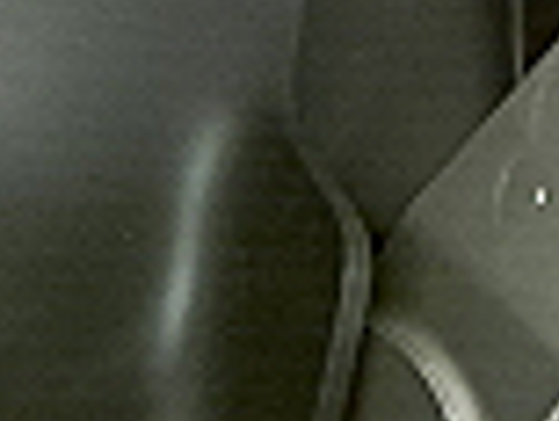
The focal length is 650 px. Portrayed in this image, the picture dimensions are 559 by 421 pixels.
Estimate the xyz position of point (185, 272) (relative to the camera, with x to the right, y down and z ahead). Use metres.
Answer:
(-0.027, 0.018, 0.194)

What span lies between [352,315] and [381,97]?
14.0 centimetres

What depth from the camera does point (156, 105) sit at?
0.194m

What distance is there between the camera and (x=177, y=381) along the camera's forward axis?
0.190 meters

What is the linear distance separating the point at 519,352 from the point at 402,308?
0.037 metres

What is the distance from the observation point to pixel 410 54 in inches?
12.08

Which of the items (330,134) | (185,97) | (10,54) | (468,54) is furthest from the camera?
(468,54)

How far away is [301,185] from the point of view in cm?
19.3

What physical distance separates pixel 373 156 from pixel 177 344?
0.441ft

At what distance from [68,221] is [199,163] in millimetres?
42

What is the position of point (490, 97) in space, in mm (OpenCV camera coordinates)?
(112, -60, 342)

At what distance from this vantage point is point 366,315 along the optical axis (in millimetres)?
191

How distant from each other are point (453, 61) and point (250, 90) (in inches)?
6.11

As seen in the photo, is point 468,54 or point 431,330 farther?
point 468,54

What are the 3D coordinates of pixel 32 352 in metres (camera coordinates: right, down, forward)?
(-0.063, 0.037, 0.171)

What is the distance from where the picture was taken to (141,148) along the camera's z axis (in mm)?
190

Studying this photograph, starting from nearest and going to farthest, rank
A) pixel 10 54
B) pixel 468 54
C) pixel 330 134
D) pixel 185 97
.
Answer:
1. pixel 10 54
2. pixel 185 97
3. pixel 330 134
4. pixel 468 54

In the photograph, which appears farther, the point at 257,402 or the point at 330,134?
the point at 330,134

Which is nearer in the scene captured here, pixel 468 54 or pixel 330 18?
pixel 330 18

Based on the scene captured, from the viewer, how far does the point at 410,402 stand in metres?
0.174

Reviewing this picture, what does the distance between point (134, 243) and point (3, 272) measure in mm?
35

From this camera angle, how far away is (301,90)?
26.1 centimetres

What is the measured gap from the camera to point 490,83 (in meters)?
0.344
